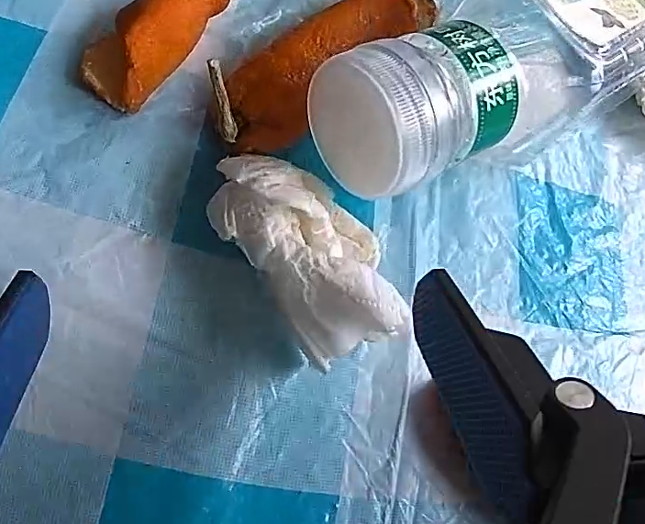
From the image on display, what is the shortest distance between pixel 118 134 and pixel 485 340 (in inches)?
4.25

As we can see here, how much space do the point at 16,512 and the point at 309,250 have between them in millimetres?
91

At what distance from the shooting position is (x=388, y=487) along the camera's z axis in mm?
138

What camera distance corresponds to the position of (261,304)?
0.143 m

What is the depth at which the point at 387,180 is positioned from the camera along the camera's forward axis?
0.449 feet

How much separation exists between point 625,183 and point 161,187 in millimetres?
186

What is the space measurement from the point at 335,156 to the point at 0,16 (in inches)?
4.37

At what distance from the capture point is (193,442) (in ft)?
0.411

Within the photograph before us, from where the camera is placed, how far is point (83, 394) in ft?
0.392

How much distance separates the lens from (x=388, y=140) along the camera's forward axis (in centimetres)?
12.9

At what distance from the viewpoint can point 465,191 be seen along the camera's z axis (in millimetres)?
181

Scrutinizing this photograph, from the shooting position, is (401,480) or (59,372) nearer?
(59,372)

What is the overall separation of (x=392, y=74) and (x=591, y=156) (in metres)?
0.128

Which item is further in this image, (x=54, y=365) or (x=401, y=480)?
(x=401, y=480)

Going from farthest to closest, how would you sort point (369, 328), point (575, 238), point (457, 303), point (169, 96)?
point (575, 238)
point (169, 96)
point (369, 328)
point (457, 303)

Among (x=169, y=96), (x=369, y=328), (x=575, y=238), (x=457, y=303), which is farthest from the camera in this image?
(x=575, y=238)

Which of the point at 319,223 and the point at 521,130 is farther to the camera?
the point at 521,130

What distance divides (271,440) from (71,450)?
4.6cm

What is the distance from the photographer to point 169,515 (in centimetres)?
11.8

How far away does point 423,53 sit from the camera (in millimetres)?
132

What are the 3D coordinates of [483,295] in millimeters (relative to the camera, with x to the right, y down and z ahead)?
(49, 12, 169)

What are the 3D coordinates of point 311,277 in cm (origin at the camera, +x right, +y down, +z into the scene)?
(-0.2, 0.4, 12.9)

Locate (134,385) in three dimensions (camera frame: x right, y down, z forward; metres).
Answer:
(-0.042, 0.030, 0.125)
